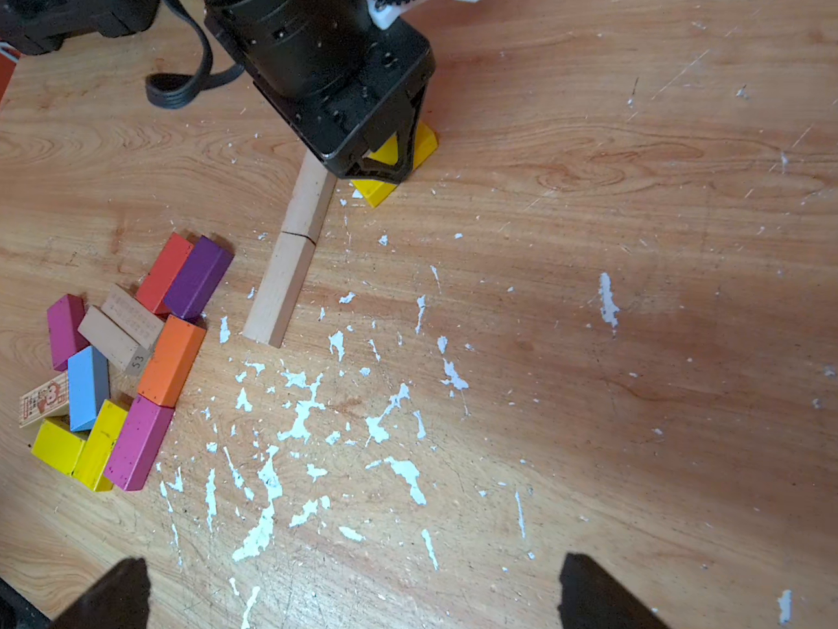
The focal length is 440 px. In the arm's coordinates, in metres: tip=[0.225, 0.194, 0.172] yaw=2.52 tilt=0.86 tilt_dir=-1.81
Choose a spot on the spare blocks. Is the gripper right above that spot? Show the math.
Spare blocks: at (124, 362)
Spot straight below the gripper: (476, 527)
Gap right in the image ~ -0.261 m
Gap up in the image ~ 0.105 m
Image right, in the arm's axes = (cos(yaw), sin(yaw)) = (cos(2.52), sin(2.52)) = (-0.813, 0.582)
Image up, in the arm's axes = (-sin(yaw), cos(yaw)) = (-0.582, -0.813)
Move = gap right * image right + gap up * image up = -0.261 * (-0.813, 0.582) + 0.105 * (-0.582, -0.813) = (0.151, -0.237) m
Target = tip + move = (0.225, 0.194) + (0.151, -0.237) = (0.376, -0.043) m
Length of the move = sqrt(0.151**2 + (-0.237)**2) = 0.281 m
Lined up (within 0.02 m)? 0.281 >= 0.02, so no
